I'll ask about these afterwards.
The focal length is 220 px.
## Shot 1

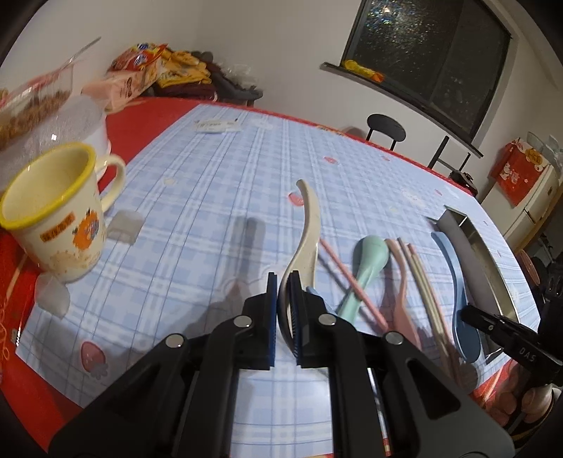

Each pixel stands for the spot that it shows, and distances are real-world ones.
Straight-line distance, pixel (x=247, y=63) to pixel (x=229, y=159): 1.035 m.
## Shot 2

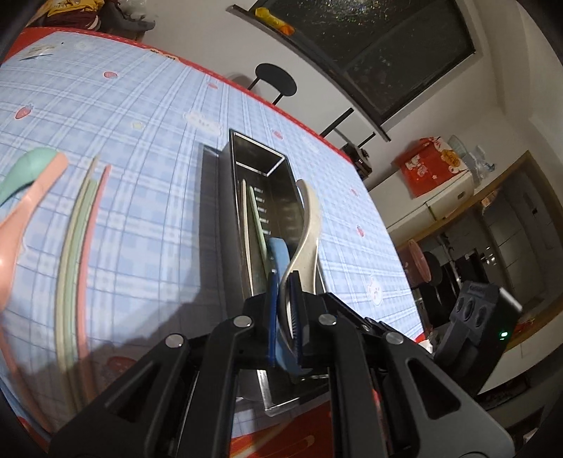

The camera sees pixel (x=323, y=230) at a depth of 0.344 m.
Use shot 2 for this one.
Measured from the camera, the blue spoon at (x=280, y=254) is 0.209 m away.
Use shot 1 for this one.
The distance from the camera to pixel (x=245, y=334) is 0.073 m.
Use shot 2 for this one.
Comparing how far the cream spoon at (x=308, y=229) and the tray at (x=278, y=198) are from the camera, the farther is the tray.
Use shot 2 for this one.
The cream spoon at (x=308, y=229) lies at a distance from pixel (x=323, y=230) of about 0.208 m.
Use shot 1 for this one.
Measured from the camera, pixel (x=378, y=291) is 0.199 m away.
